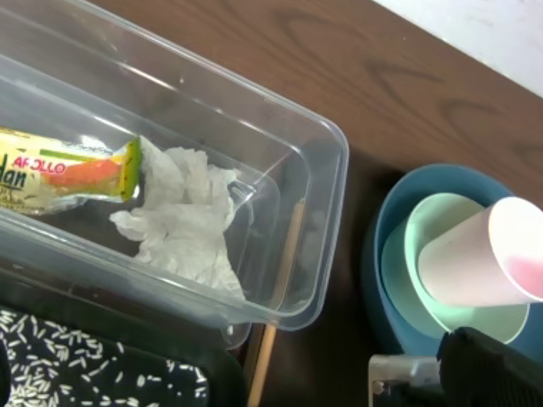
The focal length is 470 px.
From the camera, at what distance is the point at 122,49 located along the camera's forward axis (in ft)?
0.89

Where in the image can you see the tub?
(312,147)

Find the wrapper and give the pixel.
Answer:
(26, 169)

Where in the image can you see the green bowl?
(476,326)

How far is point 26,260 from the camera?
27.1 cm

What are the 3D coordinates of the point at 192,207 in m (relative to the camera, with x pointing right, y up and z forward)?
(-0.051, -0.003, 0.291)

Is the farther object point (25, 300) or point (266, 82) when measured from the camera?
point (266, 82)

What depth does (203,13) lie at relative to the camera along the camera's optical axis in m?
0.42

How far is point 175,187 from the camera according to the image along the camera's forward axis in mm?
303

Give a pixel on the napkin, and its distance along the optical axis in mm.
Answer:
[183,220], 287 mm

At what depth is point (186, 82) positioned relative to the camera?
283mm

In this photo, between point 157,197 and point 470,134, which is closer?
point 157,197

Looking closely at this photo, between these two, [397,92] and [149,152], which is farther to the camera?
[397,92]

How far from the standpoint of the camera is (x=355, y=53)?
1.619 feet

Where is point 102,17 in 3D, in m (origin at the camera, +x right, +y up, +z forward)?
(-0.097, 0.106, 0.252)

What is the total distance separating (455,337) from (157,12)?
38.8 centimetres

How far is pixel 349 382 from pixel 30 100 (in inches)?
12.14

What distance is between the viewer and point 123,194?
28.5cm

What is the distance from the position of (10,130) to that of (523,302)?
360 mm

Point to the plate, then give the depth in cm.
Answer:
(390, 254), 36.1 cm

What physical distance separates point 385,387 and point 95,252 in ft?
0.47

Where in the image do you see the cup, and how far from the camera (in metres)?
[483,262], 0.333 metres

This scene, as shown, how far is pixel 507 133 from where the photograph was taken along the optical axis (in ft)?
1.81
